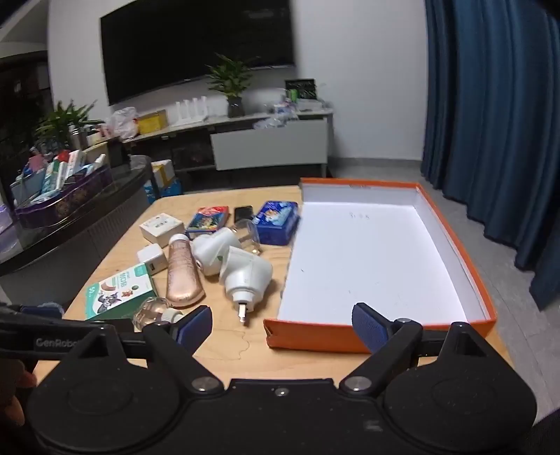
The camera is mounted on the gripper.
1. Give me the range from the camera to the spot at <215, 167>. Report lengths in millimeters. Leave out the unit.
1452
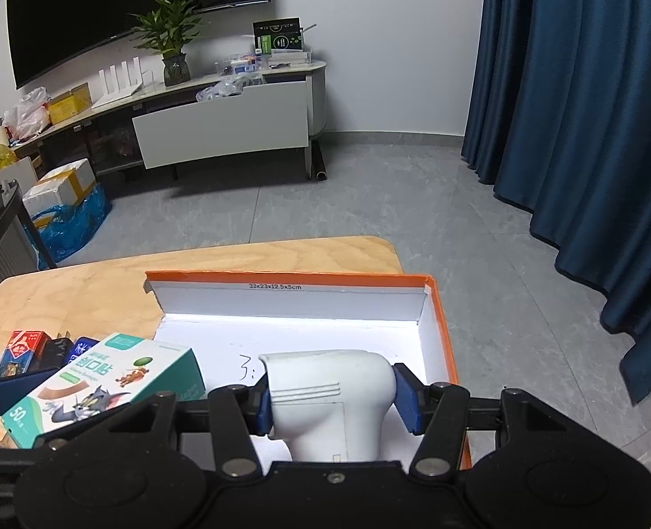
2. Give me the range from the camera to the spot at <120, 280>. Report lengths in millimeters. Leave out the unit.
310
